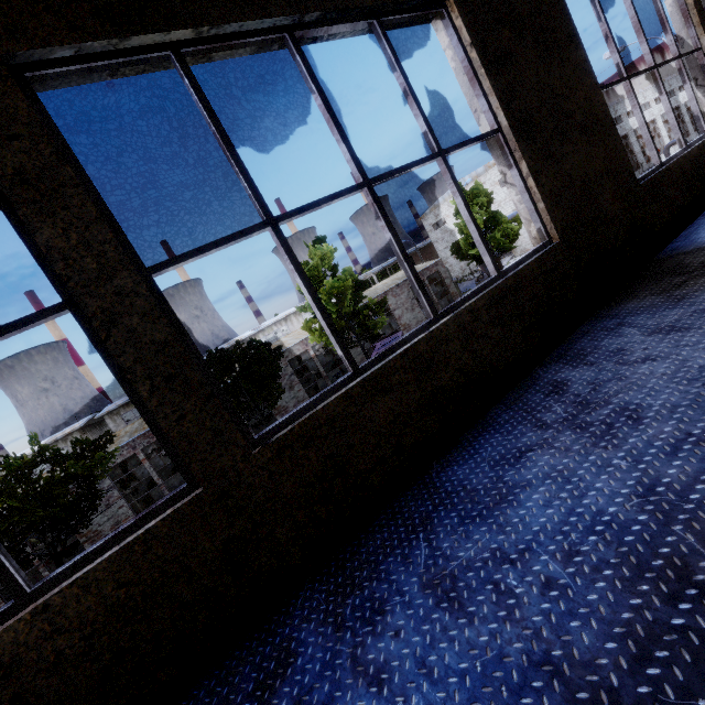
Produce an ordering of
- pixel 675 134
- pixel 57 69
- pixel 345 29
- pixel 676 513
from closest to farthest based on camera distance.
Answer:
pixel 676 513 → pixel 57 69 → pixel 345 29 → pixel 675 134

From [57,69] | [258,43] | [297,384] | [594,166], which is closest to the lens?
[57,69]

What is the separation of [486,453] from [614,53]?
233 inches

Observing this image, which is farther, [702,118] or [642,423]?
[702,118]

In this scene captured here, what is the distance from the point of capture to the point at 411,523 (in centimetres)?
233

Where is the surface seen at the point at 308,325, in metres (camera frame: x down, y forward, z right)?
(-1.53, 19.92, -2.46)

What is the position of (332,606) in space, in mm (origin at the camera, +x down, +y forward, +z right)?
(1466, 2035, -118)

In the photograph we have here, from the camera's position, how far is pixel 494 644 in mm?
1419

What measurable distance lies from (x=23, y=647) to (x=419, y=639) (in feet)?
6.37

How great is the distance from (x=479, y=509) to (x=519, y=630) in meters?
0.74

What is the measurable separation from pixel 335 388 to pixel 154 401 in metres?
1.18

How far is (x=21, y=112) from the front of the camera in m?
1.94

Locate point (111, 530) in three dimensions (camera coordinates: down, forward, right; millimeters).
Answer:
(9763, 19344, -13208)

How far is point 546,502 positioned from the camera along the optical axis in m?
1.92

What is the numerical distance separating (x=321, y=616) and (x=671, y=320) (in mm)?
3522

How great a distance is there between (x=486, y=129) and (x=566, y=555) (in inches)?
159

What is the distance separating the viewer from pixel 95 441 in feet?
53.8

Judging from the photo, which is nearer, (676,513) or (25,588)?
(676,513)

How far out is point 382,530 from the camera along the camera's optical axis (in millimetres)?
2418

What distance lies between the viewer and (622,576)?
4.61 feet

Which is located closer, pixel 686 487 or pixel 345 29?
pixel 686 487

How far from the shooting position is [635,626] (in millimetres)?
1243

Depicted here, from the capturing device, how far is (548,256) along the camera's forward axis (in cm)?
370
